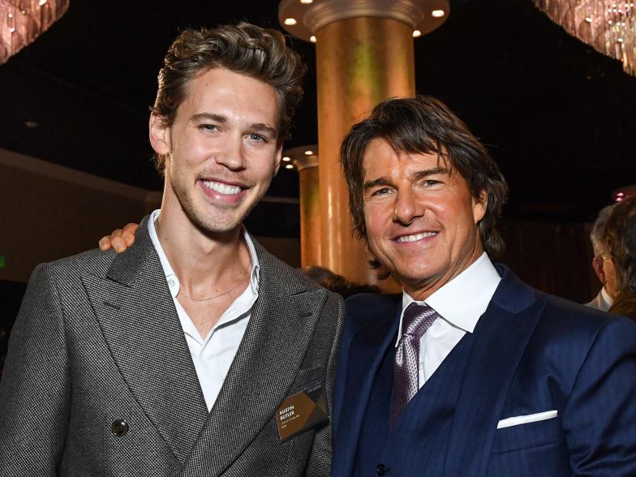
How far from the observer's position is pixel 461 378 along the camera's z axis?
1.75m

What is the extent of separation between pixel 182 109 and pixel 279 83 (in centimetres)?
25

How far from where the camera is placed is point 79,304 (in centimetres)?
183

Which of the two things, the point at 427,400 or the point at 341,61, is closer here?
the point at 427,400

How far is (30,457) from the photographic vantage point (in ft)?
5.65

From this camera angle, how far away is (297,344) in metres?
2.03

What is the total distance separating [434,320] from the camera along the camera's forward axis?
74.9 inches

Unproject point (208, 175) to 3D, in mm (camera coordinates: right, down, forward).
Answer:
(-255, -146, 1992)

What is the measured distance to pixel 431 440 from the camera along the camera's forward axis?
5.62ft

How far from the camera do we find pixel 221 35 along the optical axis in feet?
6.80

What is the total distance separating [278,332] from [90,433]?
0.49 m

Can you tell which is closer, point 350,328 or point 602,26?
point 350,328

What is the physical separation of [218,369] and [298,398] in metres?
0.19

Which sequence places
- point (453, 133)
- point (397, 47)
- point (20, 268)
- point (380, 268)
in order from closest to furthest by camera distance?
point (453, 133), point (380, 268), point (397, 47), point (20, 268)

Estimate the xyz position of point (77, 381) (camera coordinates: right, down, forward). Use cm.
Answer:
(-50, 30, 179)

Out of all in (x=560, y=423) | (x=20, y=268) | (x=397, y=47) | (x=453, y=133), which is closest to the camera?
(x=560, y=423)

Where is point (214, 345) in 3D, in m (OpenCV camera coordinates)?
(-0.24, 0.25, 1.99)

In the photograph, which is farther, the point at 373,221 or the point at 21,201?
the point at 21,201

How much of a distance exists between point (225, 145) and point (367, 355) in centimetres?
59

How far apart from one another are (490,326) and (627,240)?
1106 millimetres

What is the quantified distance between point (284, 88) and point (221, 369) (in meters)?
0.71

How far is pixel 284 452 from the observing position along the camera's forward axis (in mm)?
1929

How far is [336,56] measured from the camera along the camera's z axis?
20.0 feet
